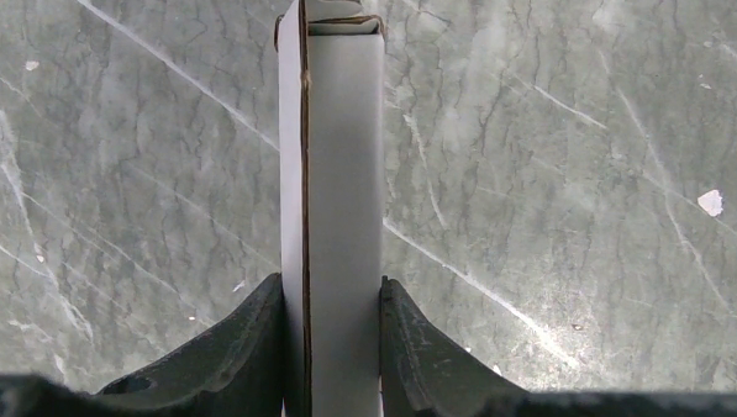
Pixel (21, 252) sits 8.7 in from the camera.
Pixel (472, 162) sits 8.2 in from the camera.
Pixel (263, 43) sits 8.3 in from the camera.
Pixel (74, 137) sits 8.5 in from the camera.
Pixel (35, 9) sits 8.4 in from the camera.
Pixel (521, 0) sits 8.0 in from the camera.
